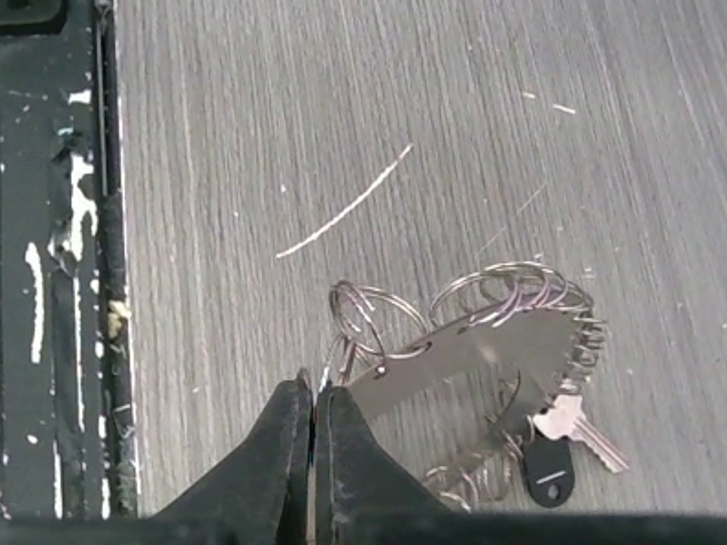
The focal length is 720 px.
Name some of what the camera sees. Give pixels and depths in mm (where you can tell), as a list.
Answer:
- black-headed key (546, 470): 280 mm
- keyring (480, 357)

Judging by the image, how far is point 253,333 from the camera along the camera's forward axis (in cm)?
28.8

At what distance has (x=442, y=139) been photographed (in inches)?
12.82

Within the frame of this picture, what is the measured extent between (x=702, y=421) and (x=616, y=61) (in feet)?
0.557

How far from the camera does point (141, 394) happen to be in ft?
0.904

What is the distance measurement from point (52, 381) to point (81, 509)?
0.051m

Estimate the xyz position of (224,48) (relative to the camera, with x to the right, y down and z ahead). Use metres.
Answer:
(-0.063, -0.101, 0.327)

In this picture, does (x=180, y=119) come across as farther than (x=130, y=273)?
Yes

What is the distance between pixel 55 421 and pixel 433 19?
0.801 feet

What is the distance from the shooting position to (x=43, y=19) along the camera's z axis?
0.311 meters

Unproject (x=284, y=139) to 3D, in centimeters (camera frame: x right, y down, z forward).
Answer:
(-3.5, -5.8, 31.7)

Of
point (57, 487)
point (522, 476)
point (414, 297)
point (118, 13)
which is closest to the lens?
point (57, 487)

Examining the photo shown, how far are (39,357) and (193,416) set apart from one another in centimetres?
6.5

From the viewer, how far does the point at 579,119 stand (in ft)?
1.107

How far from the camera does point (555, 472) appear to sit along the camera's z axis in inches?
11.05

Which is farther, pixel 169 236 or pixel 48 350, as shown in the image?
pixel 169 236

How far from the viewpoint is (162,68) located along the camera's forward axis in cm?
32.0

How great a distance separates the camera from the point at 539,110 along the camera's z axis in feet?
1.103
